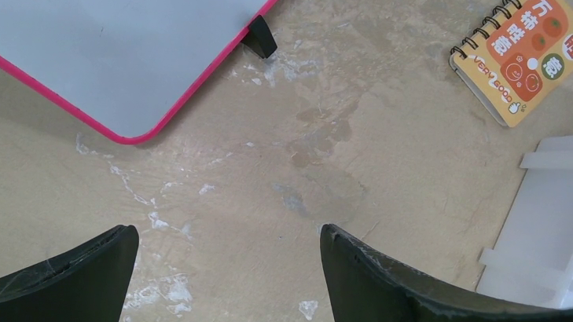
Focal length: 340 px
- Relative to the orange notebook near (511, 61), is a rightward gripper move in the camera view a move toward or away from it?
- toward
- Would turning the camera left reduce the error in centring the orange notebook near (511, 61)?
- no
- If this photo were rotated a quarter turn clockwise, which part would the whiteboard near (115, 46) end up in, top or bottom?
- top
